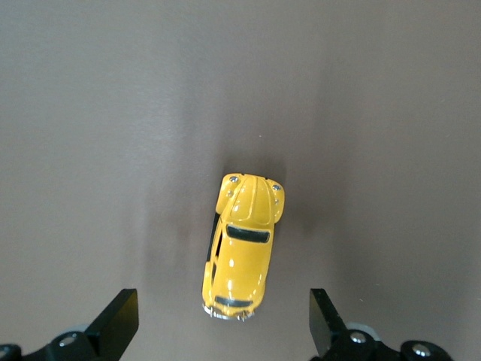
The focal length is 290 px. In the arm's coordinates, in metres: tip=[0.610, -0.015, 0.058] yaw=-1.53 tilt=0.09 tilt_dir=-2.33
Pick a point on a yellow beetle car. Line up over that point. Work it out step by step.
Yellow beetle car: at (249, 206)
Going straight down, the gripper lands at: (224, 270)
Error right in the image ≈ 0.018 m
Error up in the image ≈ 0.041 m
Image right, in the arm's axes = (cos(yaw), sin(yaw)) = (cos(-1.53), sin(-1.53)) = (0.041, -0.999)
Image up, in the arm's axes = (-sin(yaw), cos(yaw)) = (0.999, 0.041)
Move = error right × image right + error up × image up = 0.018 × (0.041, -0.999) + 0.041 × (0.999, 0.041) = (0.042, -0.016) m
Goal = tip + move = (0.610, -0.015) + (0.042, -0.016) = (0.652, -0.031) m
Length of the move = √(0.042² + (-0.016)²) = 0.045 m
Lined up to begin with (within 0.02 m)? 0.045 ≥ 0.02, so no
